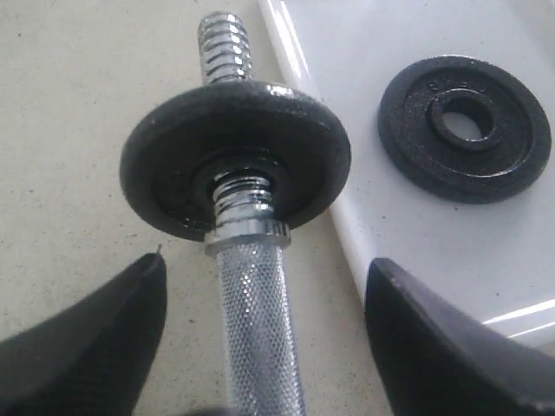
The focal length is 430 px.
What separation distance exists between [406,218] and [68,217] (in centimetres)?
17.4

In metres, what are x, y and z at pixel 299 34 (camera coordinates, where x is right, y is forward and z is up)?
(0.015, 0.275, 0.099)

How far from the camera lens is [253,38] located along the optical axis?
0.273 metres

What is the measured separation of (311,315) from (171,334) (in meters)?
0.065

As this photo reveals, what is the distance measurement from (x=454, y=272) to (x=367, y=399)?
7.4cm

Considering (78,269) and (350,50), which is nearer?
(78,269)

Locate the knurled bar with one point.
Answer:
[256,329]

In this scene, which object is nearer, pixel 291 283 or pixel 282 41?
pixel 291 283

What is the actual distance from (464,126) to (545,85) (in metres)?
0.063

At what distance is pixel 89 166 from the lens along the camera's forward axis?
23.2 centimetres

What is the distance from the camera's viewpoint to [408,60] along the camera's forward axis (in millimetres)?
266

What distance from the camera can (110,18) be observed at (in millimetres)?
279

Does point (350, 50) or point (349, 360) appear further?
point (350, 50)

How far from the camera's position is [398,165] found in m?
0.232

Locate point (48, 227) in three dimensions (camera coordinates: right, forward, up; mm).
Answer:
(-114, 217, -20)

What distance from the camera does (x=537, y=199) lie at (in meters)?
0.229

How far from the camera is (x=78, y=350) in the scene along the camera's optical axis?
7.5 cm

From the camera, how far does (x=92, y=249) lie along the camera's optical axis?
0.697 ft
